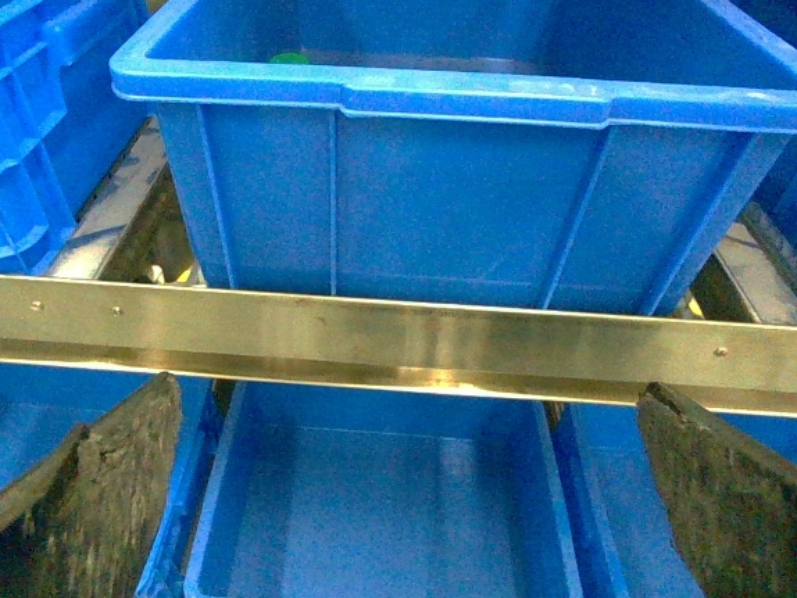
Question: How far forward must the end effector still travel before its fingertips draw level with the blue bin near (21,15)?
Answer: 12.0 in

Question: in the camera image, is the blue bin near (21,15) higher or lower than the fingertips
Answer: higher

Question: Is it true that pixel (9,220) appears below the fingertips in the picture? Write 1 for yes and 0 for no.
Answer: 0

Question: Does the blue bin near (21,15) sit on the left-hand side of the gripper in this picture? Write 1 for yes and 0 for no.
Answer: 1

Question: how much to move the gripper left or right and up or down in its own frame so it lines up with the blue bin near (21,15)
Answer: left 8.5 in, then up 1.5 in

